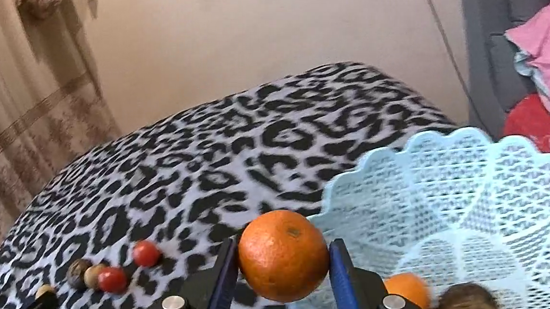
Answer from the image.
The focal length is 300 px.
Q: If this photo were rotated a quarter turn clockwise, which part would the leopard-print cloth at column 183, row 182 end up in, top or bottom?
A: Top.
Q: If the robot visits the orange at column 282, row 252 first and then the dark brown fruit at column 459, row 302, which way does it travel between them, left or right?
A: Right.
Q: Between the claim that the dark brown fruit at column 459, row 302 is further left than the orange at column 282, row 252 and the claim that the orange at column 282, row 252 is further left than the dark brown fruit at column 459, row 302, which is correct, the first claim or the second claim?
A: The second claim.
Q: Treated as a south-up map, would the dark brown fruit at column 459, row 302 lie to the north of the orange at column 282, row 252?
A: Yes.
